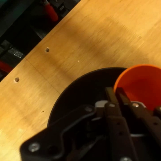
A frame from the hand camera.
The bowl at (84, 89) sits 22.6 cm from the camera.
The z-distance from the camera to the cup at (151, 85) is 19.6 cm.
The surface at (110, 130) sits 9.0 cm from the camera.
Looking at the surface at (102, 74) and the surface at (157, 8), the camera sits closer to the surface at (102, 74).
